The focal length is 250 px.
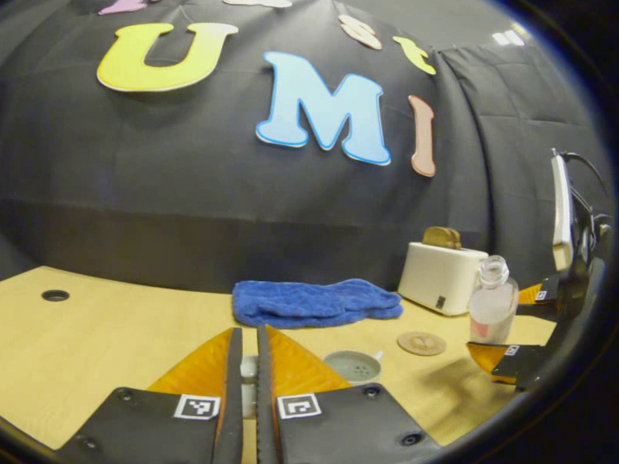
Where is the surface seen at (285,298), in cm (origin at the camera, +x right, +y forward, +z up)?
(-4.3, 46.8, -15.1)

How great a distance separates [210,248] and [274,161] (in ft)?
0.853

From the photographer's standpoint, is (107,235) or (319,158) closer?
(107,235)

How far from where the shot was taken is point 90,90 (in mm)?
305

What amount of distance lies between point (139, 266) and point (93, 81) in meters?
0.549

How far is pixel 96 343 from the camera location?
0.190m

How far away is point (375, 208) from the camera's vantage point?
64.7 cm

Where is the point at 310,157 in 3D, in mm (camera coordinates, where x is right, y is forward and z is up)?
(9, 557, 199)

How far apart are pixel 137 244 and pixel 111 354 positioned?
0.997 feet

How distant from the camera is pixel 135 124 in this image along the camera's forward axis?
1.246 ft

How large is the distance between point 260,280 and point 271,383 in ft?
1.590

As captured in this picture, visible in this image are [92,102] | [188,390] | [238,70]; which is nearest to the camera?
[188,390]

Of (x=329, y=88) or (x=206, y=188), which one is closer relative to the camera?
(x=206, y=188)

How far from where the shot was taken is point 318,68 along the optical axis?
22.00 inches

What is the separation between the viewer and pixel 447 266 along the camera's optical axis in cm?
51.3

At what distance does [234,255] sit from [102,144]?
419 millimetres

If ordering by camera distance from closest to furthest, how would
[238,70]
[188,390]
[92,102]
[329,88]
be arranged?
[188,390], [92,102], [238,70], [329,88]

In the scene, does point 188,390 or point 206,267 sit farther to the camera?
point 206,267

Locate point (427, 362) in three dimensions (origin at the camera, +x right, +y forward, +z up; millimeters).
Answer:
(200, 298, -224)

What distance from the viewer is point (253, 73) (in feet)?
1.591

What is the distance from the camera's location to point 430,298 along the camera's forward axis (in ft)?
1.797

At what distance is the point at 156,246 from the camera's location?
0.436 meters

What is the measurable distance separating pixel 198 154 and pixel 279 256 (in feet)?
1.027
